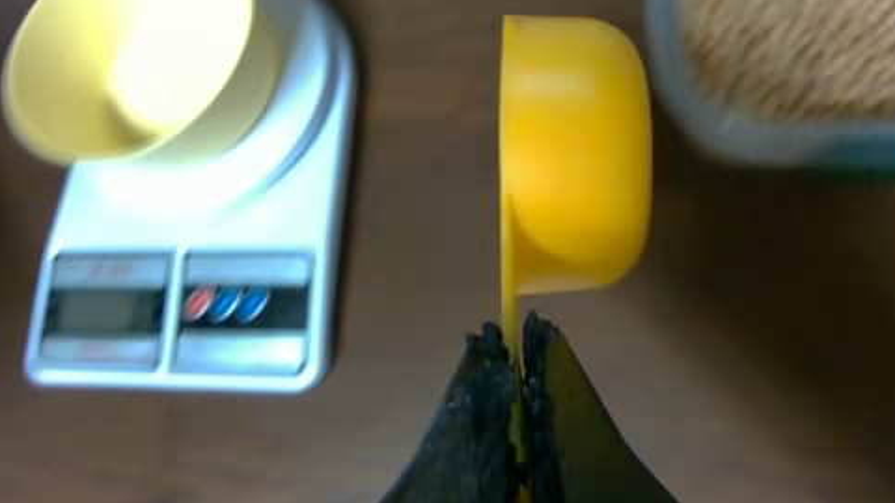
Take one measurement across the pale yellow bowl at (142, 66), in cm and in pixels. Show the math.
Actual size: about 11.7 cm
Opposite edges: (13, 45), (275, 41)
Apparent size = sqrt((275 - 13)^2 + (45 - 41)^2) = 262 px
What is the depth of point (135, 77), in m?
0.304
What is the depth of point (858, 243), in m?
0.267
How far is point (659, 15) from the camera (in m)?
0.249
